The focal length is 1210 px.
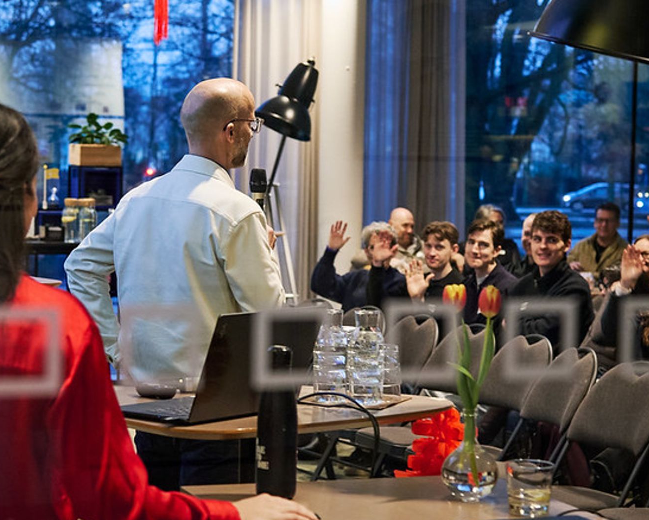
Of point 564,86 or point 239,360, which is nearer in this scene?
point 239,360

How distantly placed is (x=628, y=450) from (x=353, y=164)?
1.22m

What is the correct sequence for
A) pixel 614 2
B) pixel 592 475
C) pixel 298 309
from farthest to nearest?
1. pixel 592 475
2. pixel 298 309
3. pixel 614 2

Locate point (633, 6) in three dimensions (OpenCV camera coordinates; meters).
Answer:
(0.51, -0.42, 2.02)

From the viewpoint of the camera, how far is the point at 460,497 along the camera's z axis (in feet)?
7.37

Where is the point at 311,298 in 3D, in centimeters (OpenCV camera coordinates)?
(-4, 11, 361)

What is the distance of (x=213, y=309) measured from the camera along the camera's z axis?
322 cm

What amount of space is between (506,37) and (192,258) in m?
1.62

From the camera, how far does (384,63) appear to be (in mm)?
3977

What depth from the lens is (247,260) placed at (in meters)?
3.19

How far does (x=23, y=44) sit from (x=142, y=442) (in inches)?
44.1

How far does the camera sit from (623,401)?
3804 millimetres

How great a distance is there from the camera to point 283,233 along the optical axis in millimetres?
3515

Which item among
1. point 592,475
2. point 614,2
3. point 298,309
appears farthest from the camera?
point 592,475

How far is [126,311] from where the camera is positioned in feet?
10.6

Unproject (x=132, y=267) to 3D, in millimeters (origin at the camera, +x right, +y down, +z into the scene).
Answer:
(-508, 19, 3199)

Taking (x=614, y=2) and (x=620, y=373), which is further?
(x=620, y=373)

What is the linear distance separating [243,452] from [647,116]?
2.11m

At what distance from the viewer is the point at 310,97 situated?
357 cm

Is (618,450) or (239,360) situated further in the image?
(618,450)

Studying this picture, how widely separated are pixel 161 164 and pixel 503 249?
1.57 m

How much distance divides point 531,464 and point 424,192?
2.07m

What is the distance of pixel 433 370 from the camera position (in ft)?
13.4
